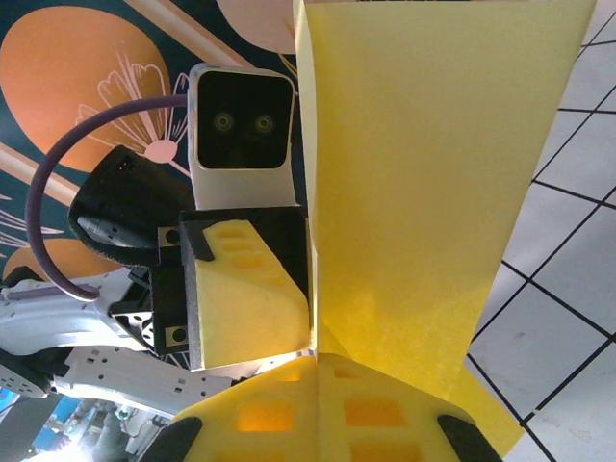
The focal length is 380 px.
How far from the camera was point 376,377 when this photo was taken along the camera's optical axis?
7.6cm

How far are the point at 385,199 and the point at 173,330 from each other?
121mm

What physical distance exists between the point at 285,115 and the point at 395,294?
0.102 metres

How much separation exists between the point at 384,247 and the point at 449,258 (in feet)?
0.070

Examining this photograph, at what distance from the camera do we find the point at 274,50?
63.9cm

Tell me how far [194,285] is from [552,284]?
0.373 m

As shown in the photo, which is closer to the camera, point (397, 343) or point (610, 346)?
point (397, 343)

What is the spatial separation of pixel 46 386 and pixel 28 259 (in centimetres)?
42.1

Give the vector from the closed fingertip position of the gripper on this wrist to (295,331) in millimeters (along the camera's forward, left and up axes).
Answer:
(12, 5, 8)

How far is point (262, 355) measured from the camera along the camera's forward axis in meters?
0.108

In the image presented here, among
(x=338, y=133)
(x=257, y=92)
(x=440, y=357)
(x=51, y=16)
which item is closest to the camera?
(x=338, y=133)

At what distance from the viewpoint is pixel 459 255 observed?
0.111 m

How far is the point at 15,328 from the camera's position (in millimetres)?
340

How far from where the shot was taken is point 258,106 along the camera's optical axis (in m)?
0.170

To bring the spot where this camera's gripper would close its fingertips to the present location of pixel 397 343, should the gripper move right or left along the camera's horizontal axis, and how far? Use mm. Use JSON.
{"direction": "right", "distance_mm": 27}

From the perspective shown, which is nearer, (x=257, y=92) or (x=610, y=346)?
(x=257, y=92)

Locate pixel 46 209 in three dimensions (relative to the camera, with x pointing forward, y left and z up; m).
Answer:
(0.666, 0.461, 0.046)

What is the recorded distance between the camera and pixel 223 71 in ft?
0.524

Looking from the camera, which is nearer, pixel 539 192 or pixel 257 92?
pixel 257 92

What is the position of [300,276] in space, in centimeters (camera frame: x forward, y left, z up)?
(17.6, 0.3, -1.9)

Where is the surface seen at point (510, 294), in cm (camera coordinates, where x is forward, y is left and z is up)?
(40.1, -21.6, -6.3)

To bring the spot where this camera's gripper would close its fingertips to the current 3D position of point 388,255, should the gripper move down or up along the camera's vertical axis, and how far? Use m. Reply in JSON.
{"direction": "up", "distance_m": 0.029}

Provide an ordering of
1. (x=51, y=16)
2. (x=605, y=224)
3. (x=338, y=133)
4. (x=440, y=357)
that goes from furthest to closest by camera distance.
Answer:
1. (x=51, y=16)
2. (x=605, y=224)
3. (x=440, y=357)
4. (x=338, y=133)

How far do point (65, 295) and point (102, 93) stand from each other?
0.422 m

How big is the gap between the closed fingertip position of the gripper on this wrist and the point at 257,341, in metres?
0.022

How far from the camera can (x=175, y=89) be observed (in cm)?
63.4

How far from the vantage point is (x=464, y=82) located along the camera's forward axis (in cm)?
8.7
